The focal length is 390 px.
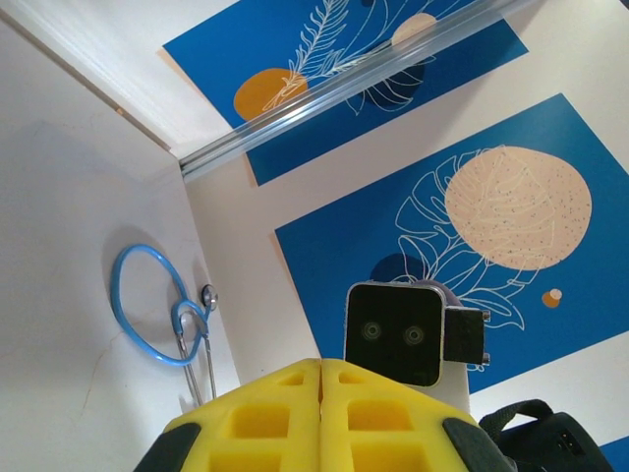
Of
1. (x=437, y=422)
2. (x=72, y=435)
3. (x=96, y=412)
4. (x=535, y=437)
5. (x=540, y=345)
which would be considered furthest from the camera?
(x=540, y=345)

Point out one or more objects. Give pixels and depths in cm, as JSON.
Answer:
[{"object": "blue stethoscope", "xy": [157, 314], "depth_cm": 51.5}]

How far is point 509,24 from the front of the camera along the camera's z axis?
2.639ft

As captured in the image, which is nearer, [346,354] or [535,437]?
[346,354]

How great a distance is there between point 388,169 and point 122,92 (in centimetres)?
51.9

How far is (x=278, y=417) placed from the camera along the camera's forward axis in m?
0.07

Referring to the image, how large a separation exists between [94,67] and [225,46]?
0.716 ft

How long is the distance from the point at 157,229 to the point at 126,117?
0.26 meters

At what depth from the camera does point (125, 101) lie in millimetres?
705

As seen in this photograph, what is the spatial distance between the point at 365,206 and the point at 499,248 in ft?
0.85

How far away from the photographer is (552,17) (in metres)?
0.79

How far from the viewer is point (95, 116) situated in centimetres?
59.9

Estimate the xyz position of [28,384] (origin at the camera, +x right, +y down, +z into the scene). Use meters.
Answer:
(-0.233, 0.121, 0.310)

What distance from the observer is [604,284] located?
2.045 feet

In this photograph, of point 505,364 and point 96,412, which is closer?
point 96,412

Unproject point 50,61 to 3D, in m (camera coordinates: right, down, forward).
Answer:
(-0.380, -0.250, 0.549)

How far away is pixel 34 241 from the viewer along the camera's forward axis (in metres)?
0.38

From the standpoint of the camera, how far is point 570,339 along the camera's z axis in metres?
0.61
